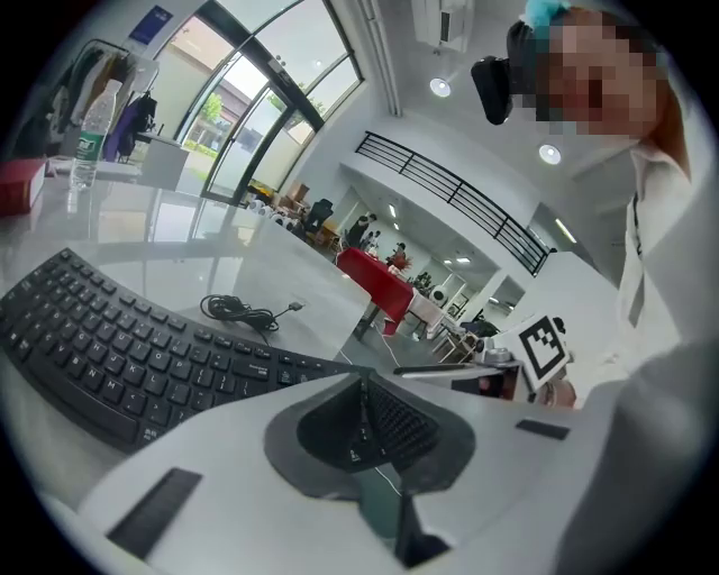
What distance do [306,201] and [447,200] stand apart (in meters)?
3.550

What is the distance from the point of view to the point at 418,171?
3691 millimetres

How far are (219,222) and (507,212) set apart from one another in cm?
514.2

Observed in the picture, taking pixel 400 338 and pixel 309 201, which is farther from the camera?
pixel 309 201

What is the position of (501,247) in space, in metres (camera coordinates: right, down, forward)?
(3.359, -0.993, 3.304)

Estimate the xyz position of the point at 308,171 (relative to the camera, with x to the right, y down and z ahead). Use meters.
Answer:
(-1.236, -2.796, 3.446)

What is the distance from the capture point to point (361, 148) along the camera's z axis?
12.959ft

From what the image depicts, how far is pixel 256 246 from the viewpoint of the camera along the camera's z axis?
0.397 metres

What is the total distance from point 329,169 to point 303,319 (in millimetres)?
4875

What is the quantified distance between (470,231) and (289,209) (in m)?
4.166

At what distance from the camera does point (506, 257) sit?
3.276 metres

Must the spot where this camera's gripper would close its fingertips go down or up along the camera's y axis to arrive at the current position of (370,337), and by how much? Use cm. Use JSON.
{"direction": "down", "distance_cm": 55.9}

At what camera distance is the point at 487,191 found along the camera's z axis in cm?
326.6

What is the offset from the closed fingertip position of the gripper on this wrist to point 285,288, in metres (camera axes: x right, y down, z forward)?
(-0.158, -0.056, 0.214)

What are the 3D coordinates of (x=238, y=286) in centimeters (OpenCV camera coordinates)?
(-19.1, -0.3, 23.3)

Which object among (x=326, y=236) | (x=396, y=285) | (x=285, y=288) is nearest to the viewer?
(x=285, y=288)

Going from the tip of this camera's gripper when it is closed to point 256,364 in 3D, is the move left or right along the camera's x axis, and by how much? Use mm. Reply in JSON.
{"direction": "left", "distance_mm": 109}

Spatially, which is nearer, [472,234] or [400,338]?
[400,338]

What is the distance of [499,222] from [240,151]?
5671mm

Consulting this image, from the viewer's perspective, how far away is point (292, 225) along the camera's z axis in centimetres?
302.4

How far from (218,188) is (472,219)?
17.626 feet

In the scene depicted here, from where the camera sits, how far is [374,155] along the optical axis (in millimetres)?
3904

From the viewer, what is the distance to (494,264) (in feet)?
11.391

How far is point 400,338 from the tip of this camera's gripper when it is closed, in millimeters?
2634

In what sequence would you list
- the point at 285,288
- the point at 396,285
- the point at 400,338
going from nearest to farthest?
1. the point at 285,288
2. the point at 396,285
3. the point at 400,338

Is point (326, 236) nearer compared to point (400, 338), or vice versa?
point (400, 338)

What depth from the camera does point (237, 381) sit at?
11.7cm
